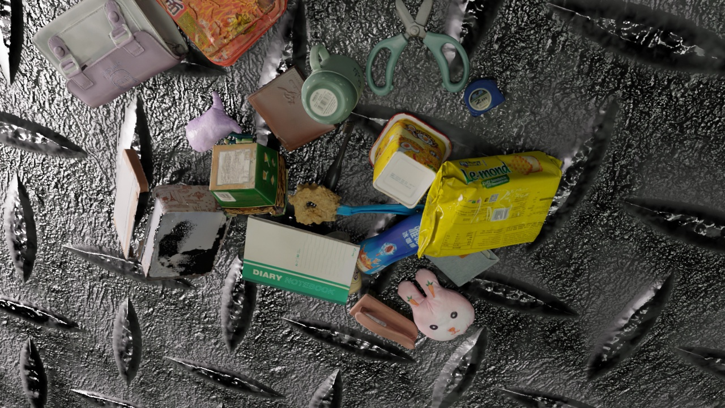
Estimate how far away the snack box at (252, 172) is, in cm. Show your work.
Opposite edges: (210, 176), (287, 176)
Actual size ≈ 12.9 cm
Size in the image = 287 − 210 = 77 px
Focal length ≈ 520 px
Depth = focal length × actual size / size in the image = 520 × 12.9 / 77 = 87.1 cm
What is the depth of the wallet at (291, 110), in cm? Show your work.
Opposite edges: (272, 79), (311, 141)
Actual size ≈ 12.2 cm
Size in the image = √((311 − 272)² + (141 − 79)²) = 73 px
Depth = focal length × actual size / size in the image = 520 × 12.2 / 73 = 86.9 cm
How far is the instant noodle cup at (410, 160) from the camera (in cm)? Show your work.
Opposite edges: (427, 124), (383, 193)
Actual size ≈ 13.1 cm
Size in the image = √((427 − 383)² + (193 − 124)²) = 82 px
Depth = focal length × actual size / size in the image = 520 × 13.1 / 82 = 83.1 cm
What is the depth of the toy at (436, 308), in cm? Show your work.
Opposite edges: (401, 281), (464, 332)
Actual size ≈ 15.9 cm
Size in the image = √((464 − 401)² + (332 − 281)²) = 81 px
Depth = focal length × actual size / size in the image = 520 × 15.9 / 81 = 102.1 cm
